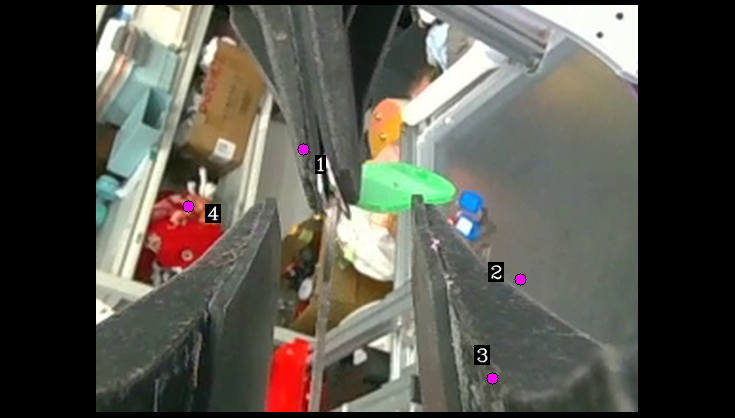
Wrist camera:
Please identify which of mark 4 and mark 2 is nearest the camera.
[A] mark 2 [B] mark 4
A
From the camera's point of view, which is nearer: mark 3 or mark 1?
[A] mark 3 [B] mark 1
A
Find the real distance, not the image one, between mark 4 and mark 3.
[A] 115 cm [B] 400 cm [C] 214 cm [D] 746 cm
C
